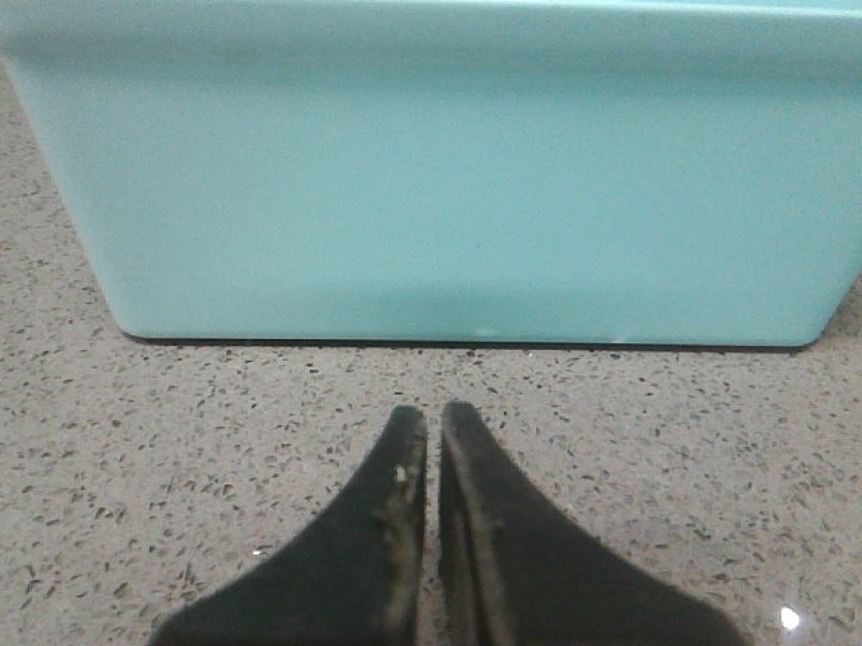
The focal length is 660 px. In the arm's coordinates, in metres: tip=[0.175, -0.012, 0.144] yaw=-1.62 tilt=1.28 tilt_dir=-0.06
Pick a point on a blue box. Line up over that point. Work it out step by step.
Blue box: at (458, 174)
Where the gripper would land: (409, 611)
Error right in the picture ≈ 0.005 m
Error up in the picture ≈ 0.079 m
Picture right, in the arm's axes = (cos(yaw), sin(yaw)) = (cos(-1.62), sin(-1.62)) = (-0.049, -0.999)
Picture up, in the arm's axes = (-sin(yaw), cos(yaw)) = (0.999, -0.049)
Move = error right × picture right + error up × picture up = 0.005 × (-0.049, -0.999) + 0.079 × (0.999, -0.049) = (0.079, -0.009) m
Target = tip + move = (0.175, -0.012) + (0.079, -0.009) = (0.254, -0.021) m
Distance to move = √(0.079² + (-0.009)²) = 0.080 m
Lined up to begin with (within 0.02 m)? 0.080 ≥ 0.02, so no
